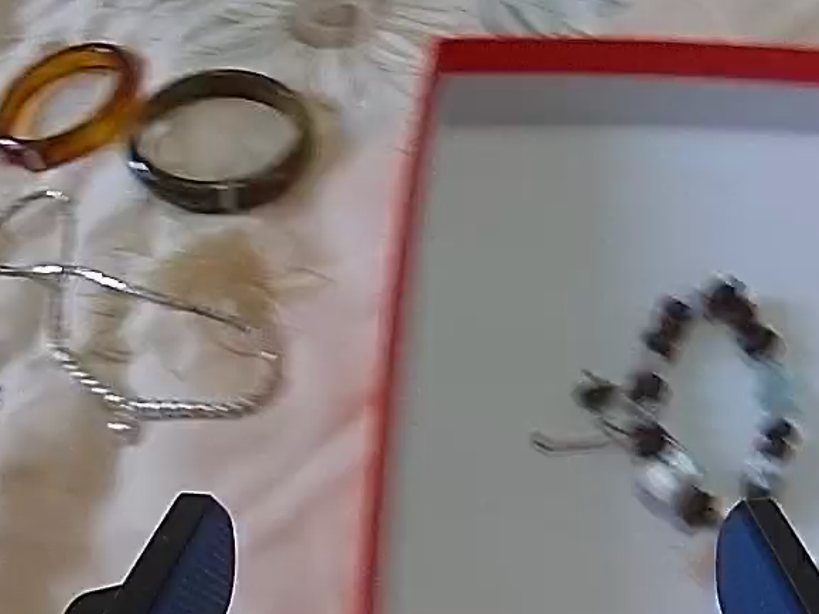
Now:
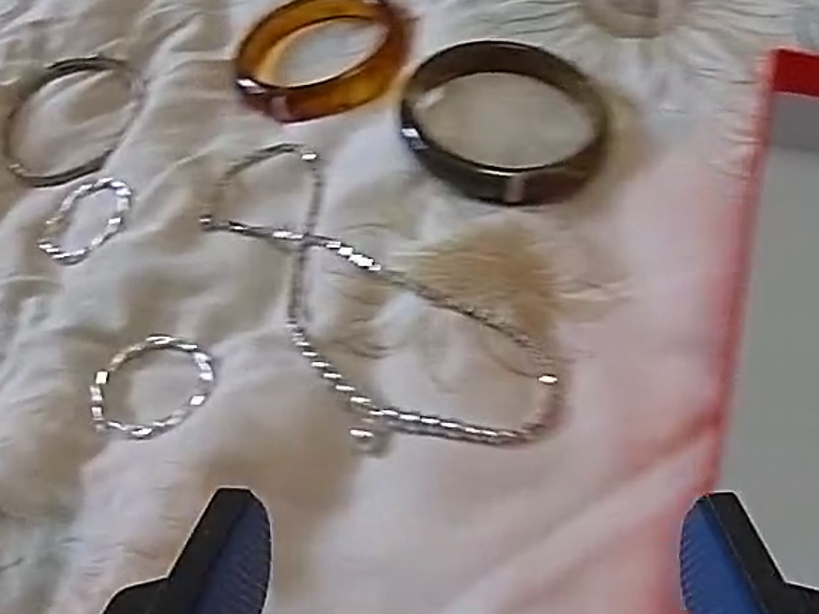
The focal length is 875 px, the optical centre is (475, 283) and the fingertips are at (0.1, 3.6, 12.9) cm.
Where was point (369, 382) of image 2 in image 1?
[121, 383]
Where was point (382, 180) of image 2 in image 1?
[121, 209]
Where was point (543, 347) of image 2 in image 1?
[263, 330]
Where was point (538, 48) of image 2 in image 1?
[248, 71]
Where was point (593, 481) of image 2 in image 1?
[312, 435]
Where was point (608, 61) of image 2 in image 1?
[312, 72]
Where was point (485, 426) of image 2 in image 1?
[217, 402]
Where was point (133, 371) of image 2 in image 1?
out of view
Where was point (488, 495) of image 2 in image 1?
[225, 461]
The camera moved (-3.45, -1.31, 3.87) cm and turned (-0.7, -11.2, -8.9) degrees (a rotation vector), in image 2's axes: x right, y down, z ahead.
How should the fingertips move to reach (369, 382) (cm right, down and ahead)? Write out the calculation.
In image 1: (121, 383)
Lens distortion: too large to triangulate
Depth ≈ 24.6 cm
Right of the camera = (x − centre x) × depth / focal length = (369 − 475) × 24.6 / 875 = -3.0 cm
Down from the camera = (y − centre y) × depth / focal length = (382 − 283) × 24.6 / 875 = 2.8 cm
From the fingertips = (right, down, depth) − fingertips = (-3.0, 2.8, 24.6) − (0.1, 3.6, 12.9) = (-3.1, -0.8, 11.7) cm
Between the fingers? no
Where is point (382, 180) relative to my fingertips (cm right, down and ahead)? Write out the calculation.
In image 1: (121, 209)
Lens distortion: too large to triangulate
Depth ≈ 29.7 cm
Right of the camera = (x − centre x) × depth / focal length = (382 − 475) × 29.7 / 875 = -3.2 cm
Down from the camera = (y − centre y) × depth / focal length = (180 − 283) × 29.7 / 875 = -3.5 cm
From the fingertips = (right, down, depth) − fingertips = (-3.2, -3.5, 29.7) − (0.1, 3.6, 12.9) = (-3.3, -7.1, 16.8) cm
Between the fingers? no
